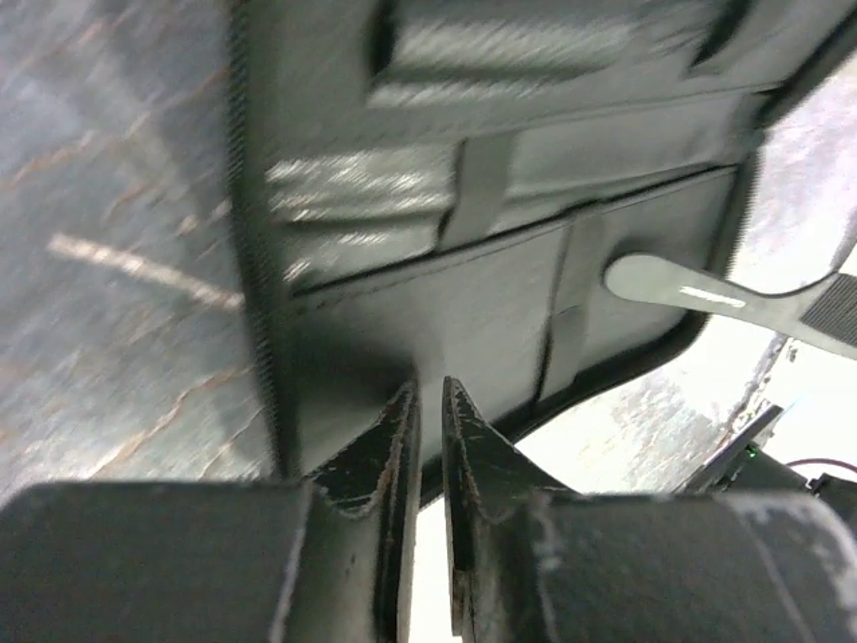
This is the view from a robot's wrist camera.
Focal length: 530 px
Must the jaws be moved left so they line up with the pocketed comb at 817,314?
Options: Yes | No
No
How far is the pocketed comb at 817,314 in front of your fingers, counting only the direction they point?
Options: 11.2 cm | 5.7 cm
5.7 cm
